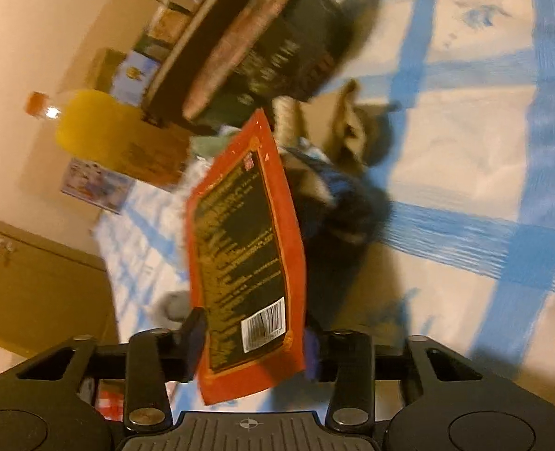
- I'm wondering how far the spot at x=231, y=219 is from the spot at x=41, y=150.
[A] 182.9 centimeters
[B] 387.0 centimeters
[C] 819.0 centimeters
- A
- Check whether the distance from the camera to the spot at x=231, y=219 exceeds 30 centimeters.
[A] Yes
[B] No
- B
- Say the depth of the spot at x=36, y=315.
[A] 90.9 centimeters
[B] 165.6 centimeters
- B
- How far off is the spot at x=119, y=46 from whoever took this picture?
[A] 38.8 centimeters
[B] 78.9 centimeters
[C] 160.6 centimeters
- C
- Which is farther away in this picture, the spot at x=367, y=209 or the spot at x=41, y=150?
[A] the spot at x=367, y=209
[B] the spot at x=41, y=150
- B
